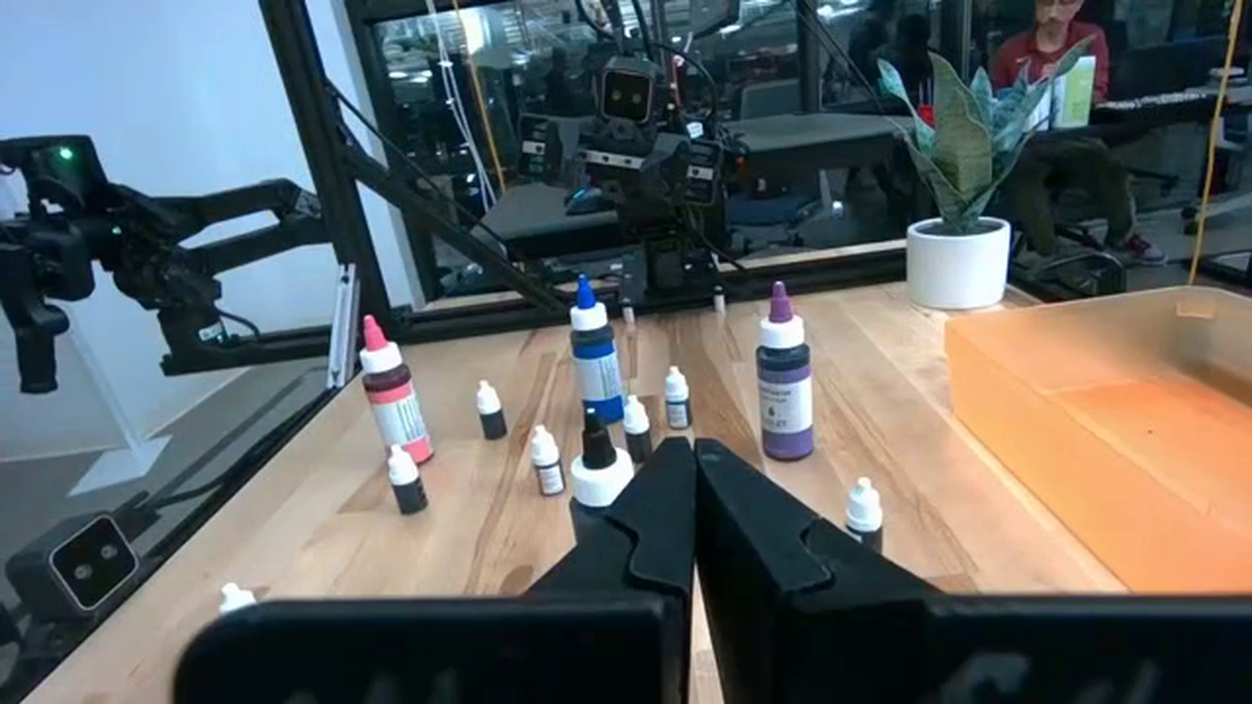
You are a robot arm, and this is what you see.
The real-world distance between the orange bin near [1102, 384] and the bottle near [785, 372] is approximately 9.5 inches.
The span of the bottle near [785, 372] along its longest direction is 4.6 inches.
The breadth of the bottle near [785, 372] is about 1.3 inches.
